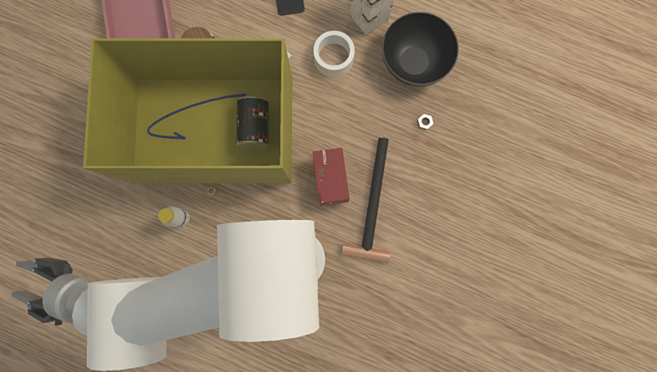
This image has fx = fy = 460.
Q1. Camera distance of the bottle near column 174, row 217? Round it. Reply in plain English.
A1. Maybe 39 inches.

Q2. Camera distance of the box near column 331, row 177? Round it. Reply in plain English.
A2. Maybe 40 inches.

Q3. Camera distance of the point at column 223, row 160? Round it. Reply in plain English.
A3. Maybe 43 inches.

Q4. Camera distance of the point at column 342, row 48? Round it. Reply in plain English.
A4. Maybe 45 inches.

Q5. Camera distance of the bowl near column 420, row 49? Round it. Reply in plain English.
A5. Maybe 45 inches.

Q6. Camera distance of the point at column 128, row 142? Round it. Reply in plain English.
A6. Maybe 42 inches.

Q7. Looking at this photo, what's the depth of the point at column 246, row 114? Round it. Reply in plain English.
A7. About 41 inches from the camera.

